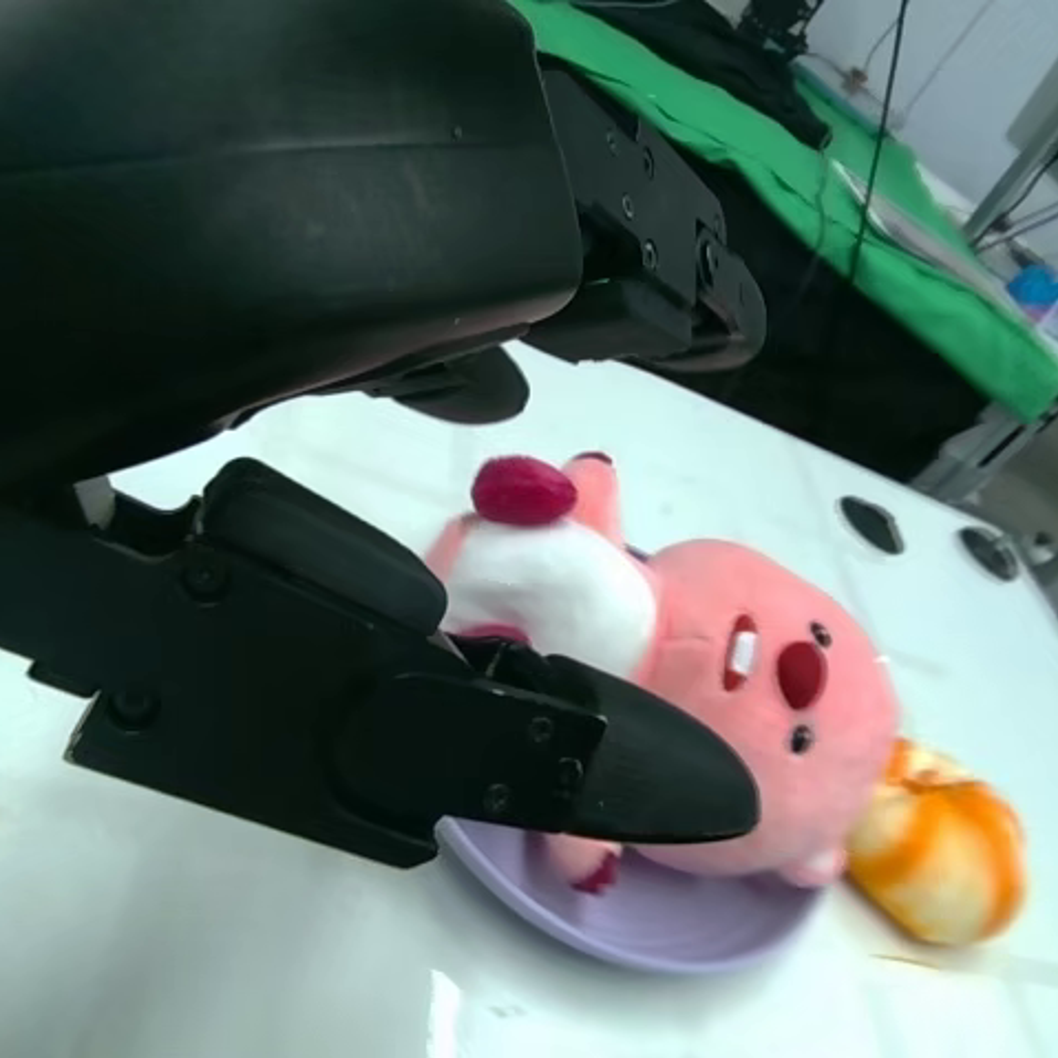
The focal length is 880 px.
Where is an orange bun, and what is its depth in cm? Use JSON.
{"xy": [939, 851], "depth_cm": 37.3}
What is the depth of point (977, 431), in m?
1.016
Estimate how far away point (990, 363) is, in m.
0.942
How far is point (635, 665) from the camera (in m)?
0.283
